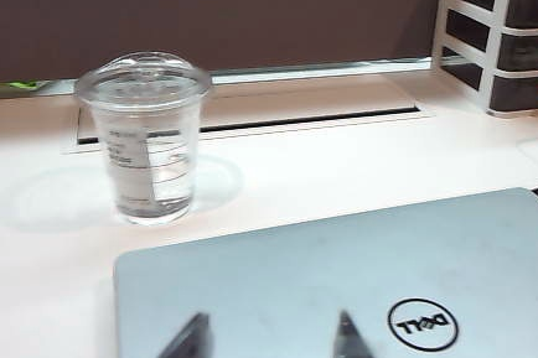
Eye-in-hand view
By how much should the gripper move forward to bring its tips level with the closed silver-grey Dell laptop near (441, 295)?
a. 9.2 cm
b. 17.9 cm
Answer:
b.
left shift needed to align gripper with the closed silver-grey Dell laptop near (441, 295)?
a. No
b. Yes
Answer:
a.
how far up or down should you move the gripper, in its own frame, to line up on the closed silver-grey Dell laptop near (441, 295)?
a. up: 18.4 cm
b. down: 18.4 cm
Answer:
b.
